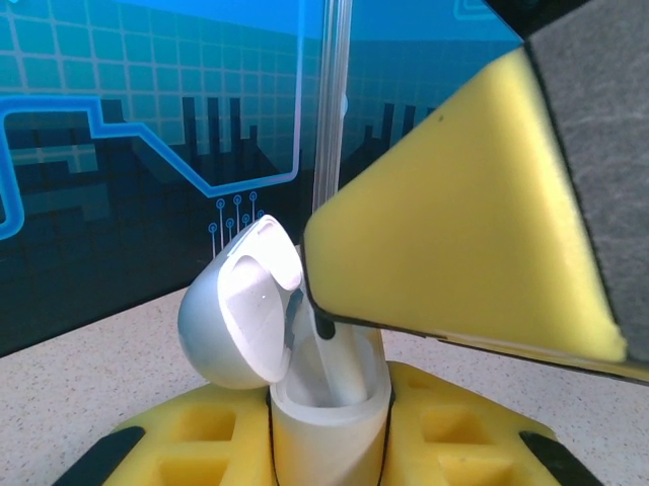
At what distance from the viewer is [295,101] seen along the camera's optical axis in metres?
0.743

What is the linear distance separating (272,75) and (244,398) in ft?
2.283

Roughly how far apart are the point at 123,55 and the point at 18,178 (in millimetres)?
194

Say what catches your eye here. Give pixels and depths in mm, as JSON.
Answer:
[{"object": "white pebble-shaped charging case", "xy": [229, 320], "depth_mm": 58}]

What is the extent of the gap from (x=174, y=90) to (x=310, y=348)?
0.575m

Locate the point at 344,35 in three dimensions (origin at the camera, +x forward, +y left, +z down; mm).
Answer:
(739, -37, -389)

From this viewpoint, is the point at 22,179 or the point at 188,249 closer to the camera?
the point at 22,179

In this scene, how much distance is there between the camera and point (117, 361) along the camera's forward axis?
1.544 feet

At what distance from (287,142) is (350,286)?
2.402 feet

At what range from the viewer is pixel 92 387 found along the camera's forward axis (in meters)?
0.430

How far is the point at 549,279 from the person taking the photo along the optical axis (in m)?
0.038

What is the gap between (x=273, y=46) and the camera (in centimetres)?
66.8

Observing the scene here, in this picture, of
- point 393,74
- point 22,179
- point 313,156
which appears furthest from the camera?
point 313,156

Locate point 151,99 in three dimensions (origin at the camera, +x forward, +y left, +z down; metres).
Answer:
(0.533, 0.235, -0.194)

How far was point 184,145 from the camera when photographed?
1.933 feet

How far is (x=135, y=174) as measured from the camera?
21.37 inches

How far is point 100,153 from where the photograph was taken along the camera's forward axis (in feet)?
1.641
